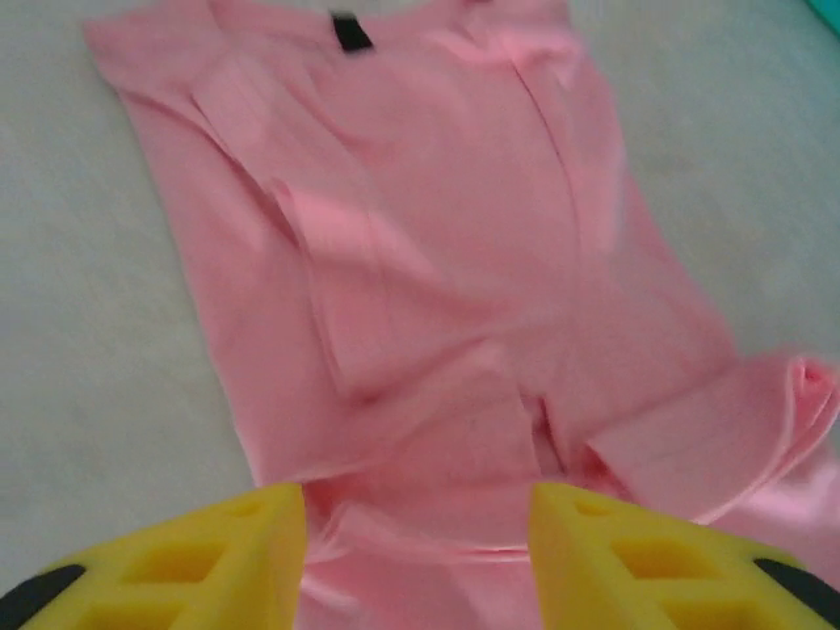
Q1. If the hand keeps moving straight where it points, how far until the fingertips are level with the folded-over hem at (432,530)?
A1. The folded-over hem at (432,530): 53 mm.

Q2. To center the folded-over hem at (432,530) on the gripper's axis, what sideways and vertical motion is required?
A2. You'd move 6 mm to the right and 65 mm down.

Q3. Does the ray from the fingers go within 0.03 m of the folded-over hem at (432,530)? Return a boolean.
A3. False

